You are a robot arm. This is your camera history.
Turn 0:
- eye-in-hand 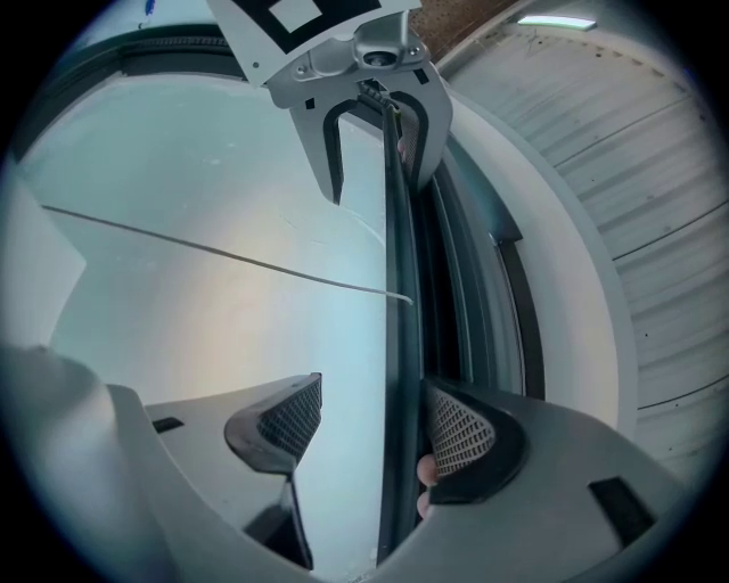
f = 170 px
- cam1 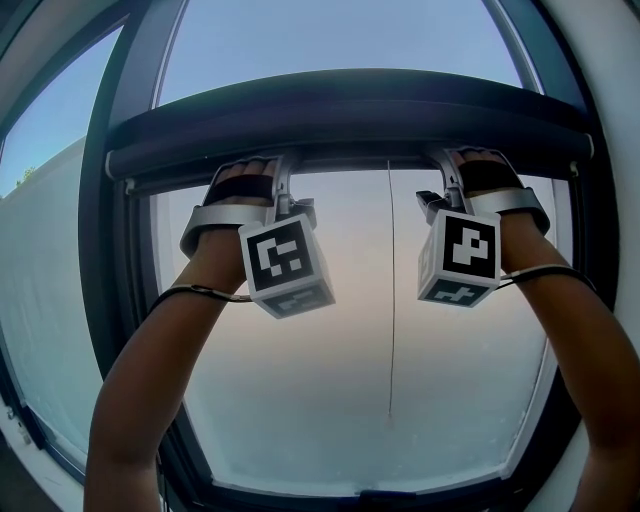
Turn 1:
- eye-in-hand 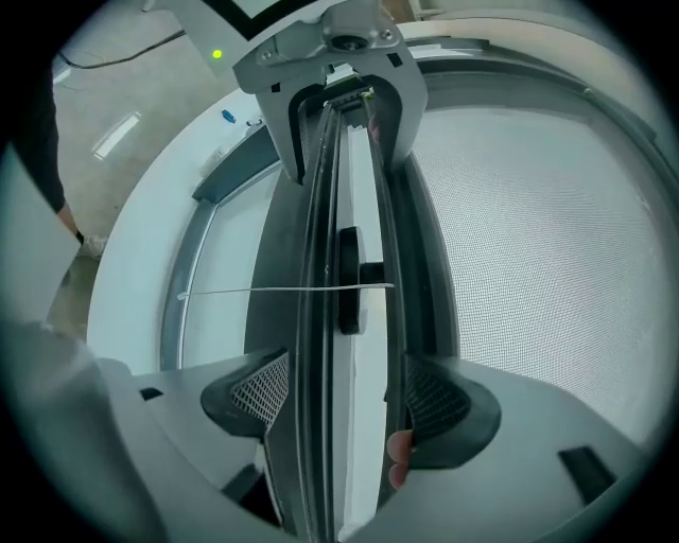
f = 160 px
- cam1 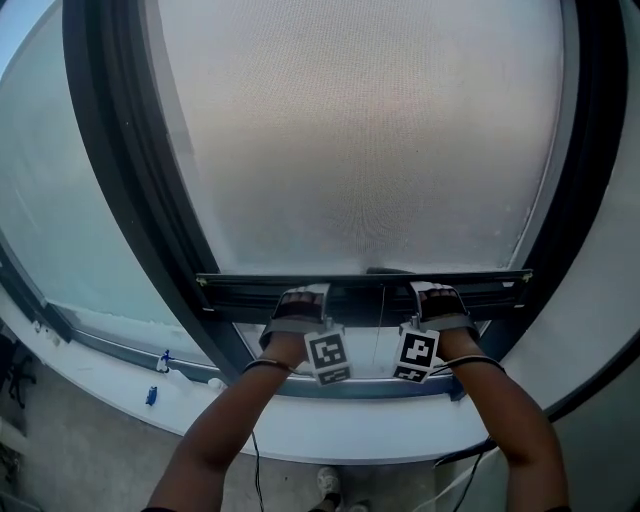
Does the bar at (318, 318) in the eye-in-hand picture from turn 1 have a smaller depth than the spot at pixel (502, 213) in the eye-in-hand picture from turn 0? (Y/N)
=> Y
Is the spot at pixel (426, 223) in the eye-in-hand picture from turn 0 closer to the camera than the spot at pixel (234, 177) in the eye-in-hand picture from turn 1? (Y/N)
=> Y
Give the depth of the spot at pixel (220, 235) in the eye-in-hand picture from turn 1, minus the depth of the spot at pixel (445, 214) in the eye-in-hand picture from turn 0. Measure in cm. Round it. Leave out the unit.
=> 38
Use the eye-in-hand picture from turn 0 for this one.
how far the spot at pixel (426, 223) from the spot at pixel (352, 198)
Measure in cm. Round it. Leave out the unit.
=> 13
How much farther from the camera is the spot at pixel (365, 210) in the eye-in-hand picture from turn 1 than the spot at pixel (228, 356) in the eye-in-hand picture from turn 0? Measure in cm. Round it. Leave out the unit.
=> 14
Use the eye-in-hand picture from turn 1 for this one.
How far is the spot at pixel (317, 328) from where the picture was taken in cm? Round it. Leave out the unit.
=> 13
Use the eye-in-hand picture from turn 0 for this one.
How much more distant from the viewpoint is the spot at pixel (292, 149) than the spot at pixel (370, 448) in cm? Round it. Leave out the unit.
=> 5
